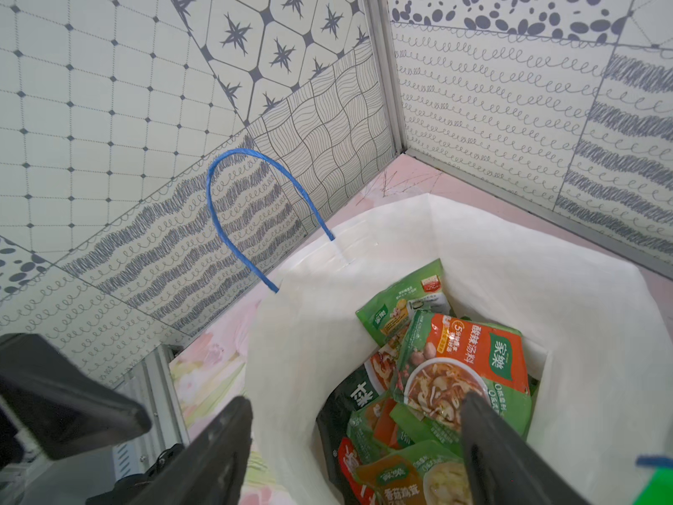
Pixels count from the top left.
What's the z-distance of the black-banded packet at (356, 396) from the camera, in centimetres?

38.8 cm.

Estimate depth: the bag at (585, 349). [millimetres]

233 mm.

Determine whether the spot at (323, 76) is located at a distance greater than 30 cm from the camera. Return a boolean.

True

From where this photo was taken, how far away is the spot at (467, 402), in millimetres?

93 mm.

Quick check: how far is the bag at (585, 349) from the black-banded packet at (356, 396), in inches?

10.4 in.

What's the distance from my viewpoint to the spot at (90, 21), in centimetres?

34.5 cm.

